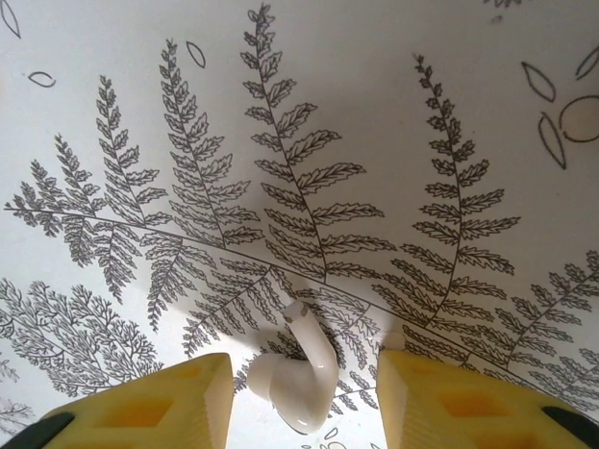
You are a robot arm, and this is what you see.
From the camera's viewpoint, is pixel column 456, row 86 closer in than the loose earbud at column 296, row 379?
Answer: yes
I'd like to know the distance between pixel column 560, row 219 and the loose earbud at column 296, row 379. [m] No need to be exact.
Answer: approximately 0.07 m
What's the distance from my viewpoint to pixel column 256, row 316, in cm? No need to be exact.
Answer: approximately 10 cm
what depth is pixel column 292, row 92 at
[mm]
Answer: approximately 70 mm
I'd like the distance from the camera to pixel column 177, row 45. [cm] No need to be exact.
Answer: approximately 7 cm
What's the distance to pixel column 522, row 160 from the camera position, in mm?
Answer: approximately 64 mm
